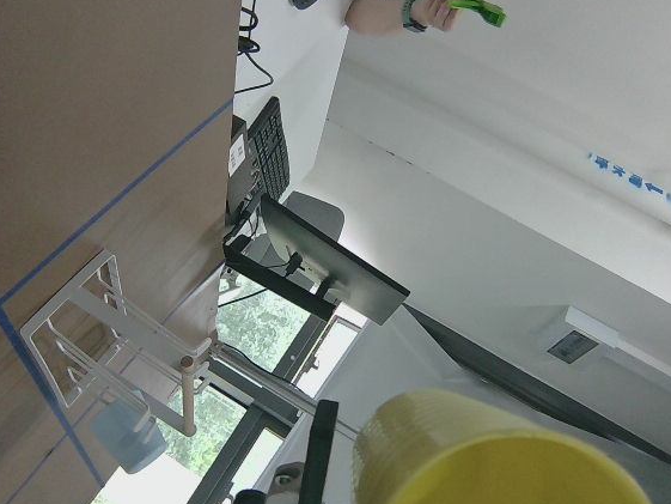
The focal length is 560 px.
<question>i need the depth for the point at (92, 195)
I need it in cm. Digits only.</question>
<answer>57.1</answer>
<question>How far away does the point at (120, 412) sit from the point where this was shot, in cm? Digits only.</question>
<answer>63.3</answer>
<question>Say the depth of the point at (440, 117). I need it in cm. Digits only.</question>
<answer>251.6</answer>
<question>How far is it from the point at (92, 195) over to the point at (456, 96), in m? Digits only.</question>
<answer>2.147</answer>
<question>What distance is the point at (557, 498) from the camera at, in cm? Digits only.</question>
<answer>21.2</answer>
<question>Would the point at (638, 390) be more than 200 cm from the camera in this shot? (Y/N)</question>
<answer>Y</answer>
